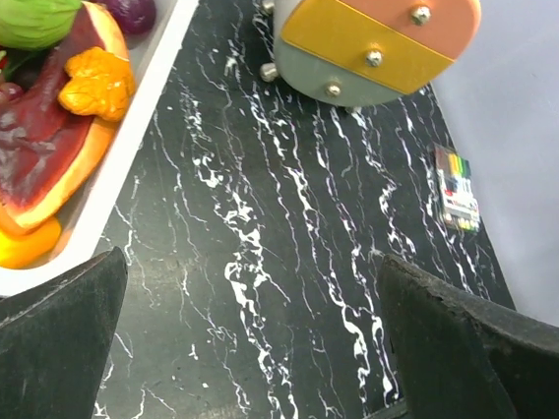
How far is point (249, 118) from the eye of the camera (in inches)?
22.38

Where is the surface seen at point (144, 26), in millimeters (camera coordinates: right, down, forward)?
(-154, -208, 473)

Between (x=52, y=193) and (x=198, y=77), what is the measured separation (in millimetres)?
282

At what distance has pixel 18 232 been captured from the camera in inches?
11.95

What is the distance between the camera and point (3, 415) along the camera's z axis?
7.6cm

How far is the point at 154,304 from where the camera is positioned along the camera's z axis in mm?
421

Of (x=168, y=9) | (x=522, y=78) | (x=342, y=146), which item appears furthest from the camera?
(x=522, y=78)

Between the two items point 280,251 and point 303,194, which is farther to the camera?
point 303,194

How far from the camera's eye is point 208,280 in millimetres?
461

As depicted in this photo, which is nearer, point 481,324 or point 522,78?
point 481,324

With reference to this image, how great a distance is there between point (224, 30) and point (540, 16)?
1.758ft

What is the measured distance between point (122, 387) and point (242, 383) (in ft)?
0.409

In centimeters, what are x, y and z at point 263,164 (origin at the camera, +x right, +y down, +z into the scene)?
(-2.2, -5.8, 55.6)

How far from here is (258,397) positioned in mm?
450

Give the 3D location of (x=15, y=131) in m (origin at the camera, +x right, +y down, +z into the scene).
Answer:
(-0.198, -0.059, 0.305)

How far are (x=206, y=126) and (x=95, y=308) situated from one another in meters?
0.429

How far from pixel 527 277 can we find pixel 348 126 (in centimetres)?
42.4

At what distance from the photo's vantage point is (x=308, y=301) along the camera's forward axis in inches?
20.68

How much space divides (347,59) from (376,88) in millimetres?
80

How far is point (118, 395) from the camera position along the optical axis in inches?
14.84

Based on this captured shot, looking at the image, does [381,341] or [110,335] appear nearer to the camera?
[110,335]

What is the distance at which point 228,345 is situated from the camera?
45.0 cm

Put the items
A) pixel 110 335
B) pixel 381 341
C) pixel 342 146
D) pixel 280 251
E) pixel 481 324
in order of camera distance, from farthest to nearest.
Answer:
pixel 342 146 → pixel 381 341 → pixel 280 251 → pixel 110 335 → pixel 481 324
